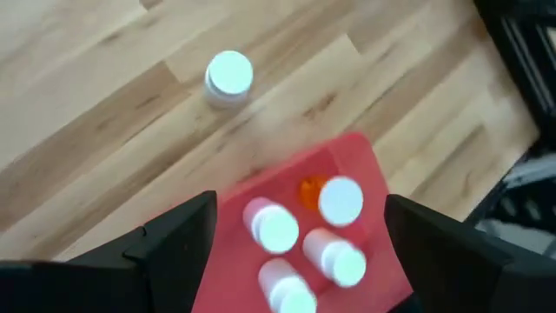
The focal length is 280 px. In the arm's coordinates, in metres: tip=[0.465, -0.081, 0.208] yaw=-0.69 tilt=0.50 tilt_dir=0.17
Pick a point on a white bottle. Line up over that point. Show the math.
White bottle: pixel (340, 261)
Where the gripper would land: (226, 181)
Gap right in the picture ≈ 0.097 m
Gap up in the picture ≈ -0.073 m
Picture right, in the arm's axes = (cos(yaw), sin(yaw)) = (cos(-0.69), sin(-0.69)) = (0.771, -0.637)
Picture up, in the arm's axes = (-sin(yaw), cos(yaw)) = (0.637, 0.771)
Move = gap right * picture right + gap up * picture up = 0.097 * (0.771, -0.637) + (-0.073) * (0.637, 0.771) = (0.028, -0.118) m
New position = tip + move = (0.465, -0.081) + (0.028, -0.118) = (0.493, -0.199) m
Length of the move = sqrt(0.028^2 + (-0.118)^2) = 0.121 m
Lined up already (within 0.02 m)? 0.121 >= 0.02, so no
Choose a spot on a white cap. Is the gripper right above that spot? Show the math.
White cap: pixel (340, 196)
Where the gripper would land: (226, 181)
Gap right in the picture ≈ 0.098 m
Gap up in the picture ≈ -0.013 m
Picture right, in the arm's axes = (cos(yaw), sin(yaw)) = (cos(-0.69), sin(-0.69)) = (0.771, -0.637)
Picture up, in the arm's axes = (-sin(yaw), cos(yaw)) = (0.637, 0.771)
Move = gap right * picture right + gap up * picture up = 0.098 * (0.771, -0.637) + (-0.013) * (0.637, 0.771) = (0.067, -0.072) m
New position = tip + move = (0.465, -0.081) + (0.067, -0.072) = (0.532, -0.153) m
Length of the move = sqrt(0.067^2 + (-0.072)^2) = 0.098 m
Lined up (within 0.02 m)? 0.098 >= 0.02, so no
